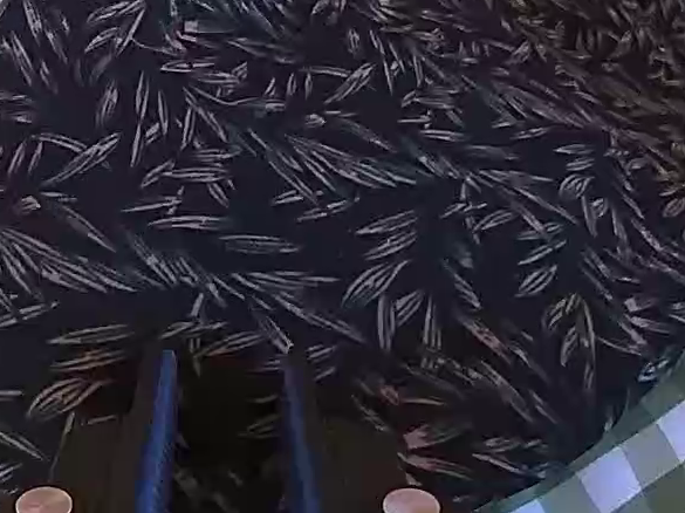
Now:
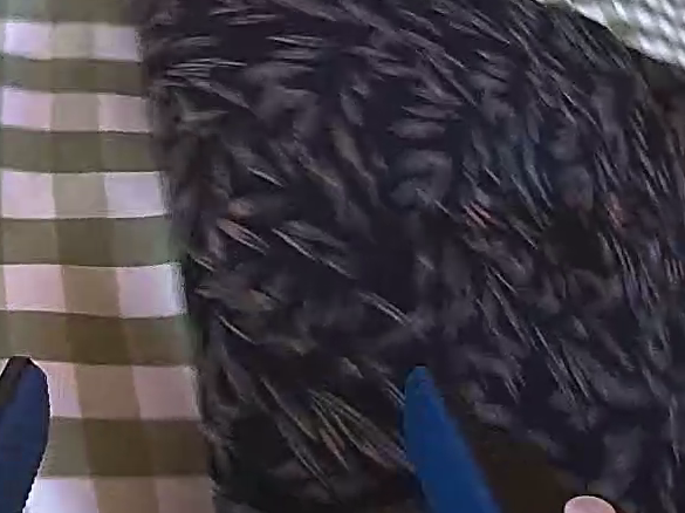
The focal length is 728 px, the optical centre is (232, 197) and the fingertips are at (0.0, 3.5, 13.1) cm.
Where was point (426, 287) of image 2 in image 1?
[113, 116]
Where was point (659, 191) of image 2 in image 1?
out of view
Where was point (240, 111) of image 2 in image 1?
out of view
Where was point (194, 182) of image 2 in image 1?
out of view
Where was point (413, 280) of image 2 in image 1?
[99, 113]
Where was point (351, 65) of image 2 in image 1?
out of view
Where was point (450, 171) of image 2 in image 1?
[146, 12]
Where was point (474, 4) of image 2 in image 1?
out of view
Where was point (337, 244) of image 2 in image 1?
[24, 99]
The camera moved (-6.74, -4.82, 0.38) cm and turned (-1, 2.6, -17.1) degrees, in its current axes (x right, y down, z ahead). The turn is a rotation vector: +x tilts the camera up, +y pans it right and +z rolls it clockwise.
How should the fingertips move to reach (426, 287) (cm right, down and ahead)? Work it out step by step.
Same point in image 1: (113, 116)
Lens distortion: small
With the camera's turn undone = (113, 116) rotated by (1, -2.6, 17.1) degrees = (110, 66)
Disparity in x = 110 - 426 = -316 px
Pixels from centre = 110 - 232 = -122 px
Depth = (focal length * move right - pixels from centre * move ahead) / disparity = (728 * (-6.74) - (-122) * 0.38) / (-316) = (-4906.72 - (-46.36)) / (-316) = -4860.36 / (-316) = 15.4 cm
Right of the camera = (x - centre x) * depth / focal length = (426 - 232) * 15.4 / 728 = 4.1 cm
Down from the camera = (y - centre y) * depth / focal length = (287 - 197) * 15.4 / 728 = 1.9 cm
Offset = (right, down, depth) - fingertips = (4.1, 1.9, 15.4) - (0.0, 3.5, 13.1) = (4.1, -1.6, 2.3) cm
Between the fingers? no
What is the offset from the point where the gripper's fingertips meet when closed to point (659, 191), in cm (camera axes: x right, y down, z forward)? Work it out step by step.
Same point in image 1: out of view, so can't triangulate
Depth by eye ≈ 21.2 cm
Right of the camera ≈ 14.2 cm
Down from the camera ≈ -0.2 cm
Offset = (right, down, depth) - fingertips = (14.2, -0.2, 21.2) - (0.0, 3.5, 13.1) = (14.2, -3.7, 8.1) cm
Between the fingers? no
